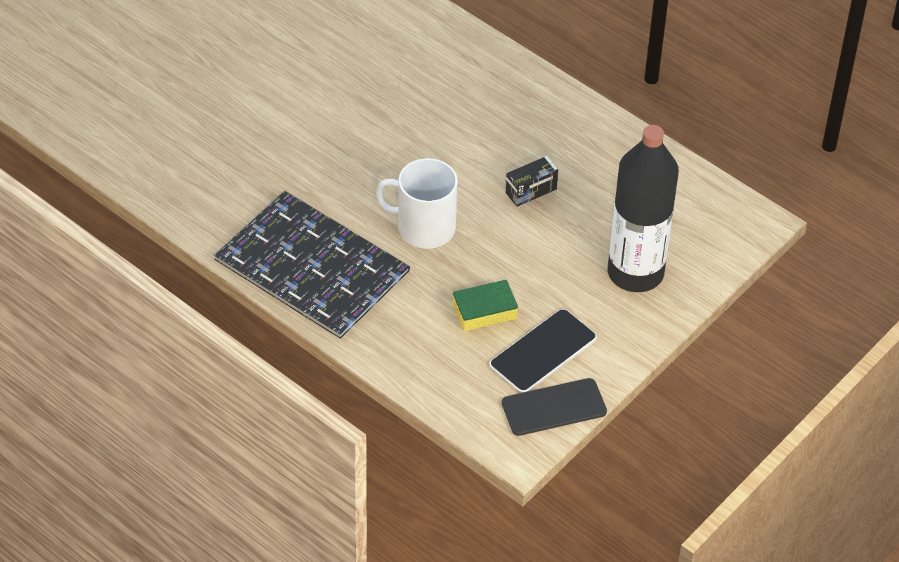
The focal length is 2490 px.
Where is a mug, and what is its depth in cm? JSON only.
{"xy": [424, 202], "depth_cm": 376.7}
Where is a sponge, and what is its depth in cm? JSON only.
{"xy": [484, 305], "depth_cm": 374.0}
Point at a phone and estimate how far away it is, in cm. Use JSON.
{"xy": [543, 351], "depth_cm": 371.5}
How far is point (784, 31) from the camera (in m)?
5.045
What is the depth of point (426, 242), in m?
3.838
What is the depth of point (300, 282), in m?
3.786
